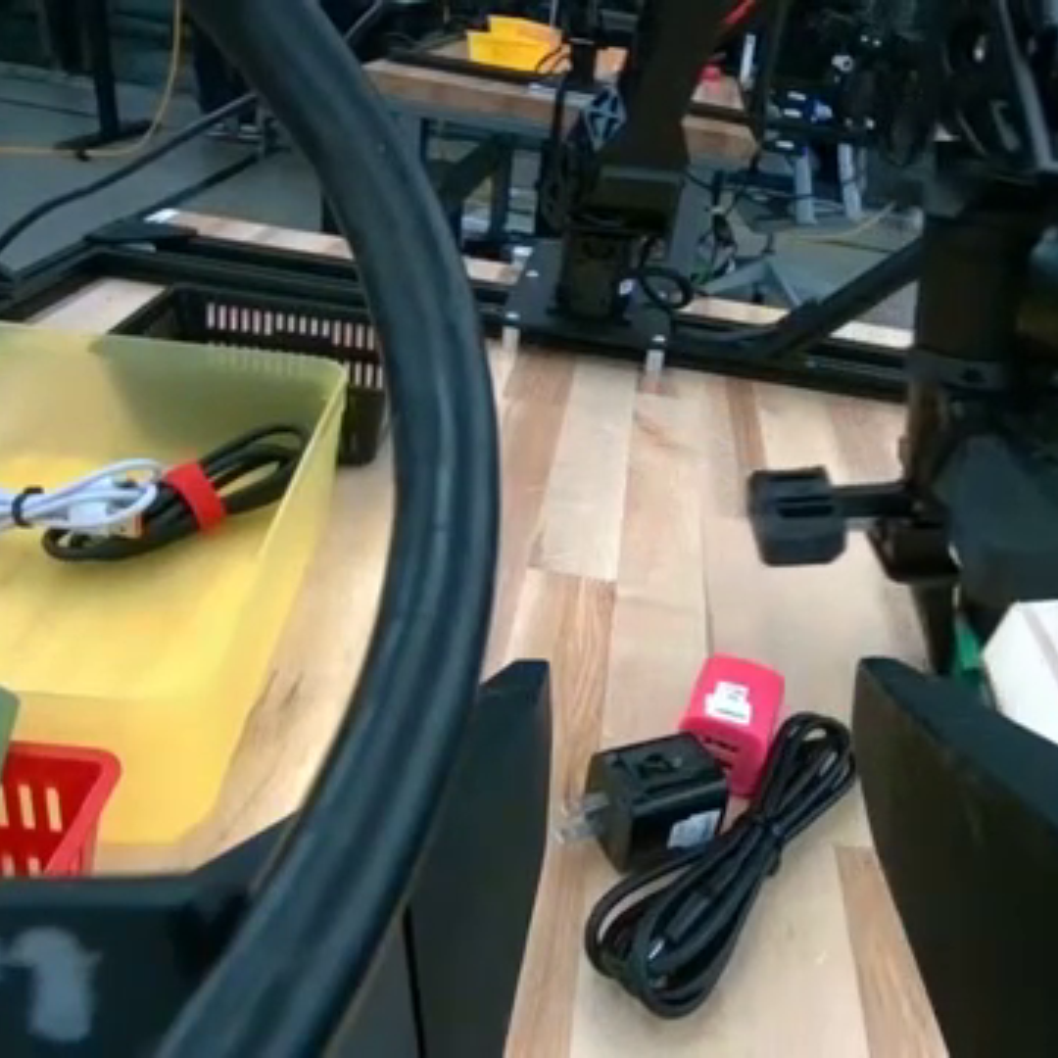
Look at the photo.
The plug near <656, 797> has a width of 3.8 cm.
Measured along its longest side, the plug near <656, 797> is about 5.5 cm.
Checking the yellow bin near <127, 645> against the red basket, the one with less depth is the red basket.
